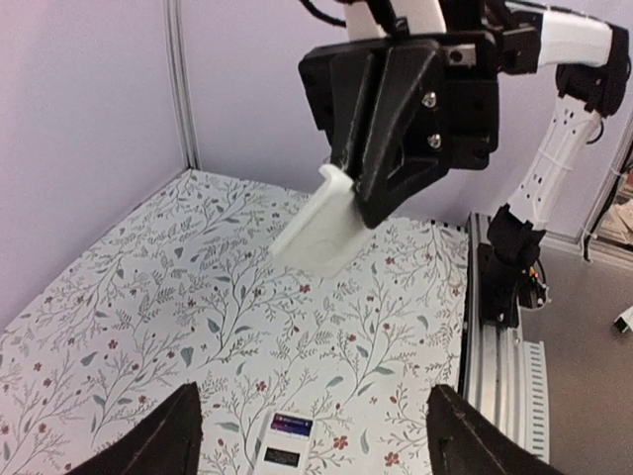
[request] How much extra distance from the camera does the spot at pixel (x=416, y=328) have compared with the spot at pixel (x=384, y=454)?
[A] 96 millimetres [B] 63 millimetres [C] 145 millimetres
[reply] [C]
